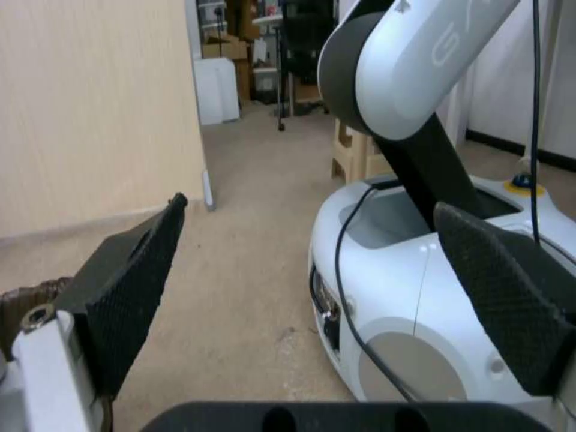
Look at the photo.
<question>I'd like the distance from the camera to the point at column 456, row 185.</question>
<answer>around 532 millimetres</answer>
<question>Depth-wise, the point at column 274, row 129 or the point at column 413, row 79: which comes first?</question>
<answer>the point at column 413, row 79</answer>
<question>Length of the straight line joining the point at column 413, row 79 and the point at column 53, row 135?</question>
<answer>around 1378 millimetres</answer>
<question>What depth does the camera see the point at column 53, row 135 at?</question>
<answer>around 1181 millimetres</answer>
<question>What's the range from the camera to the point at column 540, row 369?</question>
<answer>around 73 millimetres</answer>
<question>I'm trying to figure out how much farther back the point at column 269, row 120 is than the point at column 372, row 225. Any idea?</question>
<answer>around 2142 millimetres</answer>
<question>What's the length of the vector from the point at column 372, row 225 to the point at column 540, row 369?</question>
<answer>around 591 millimetres</answer>
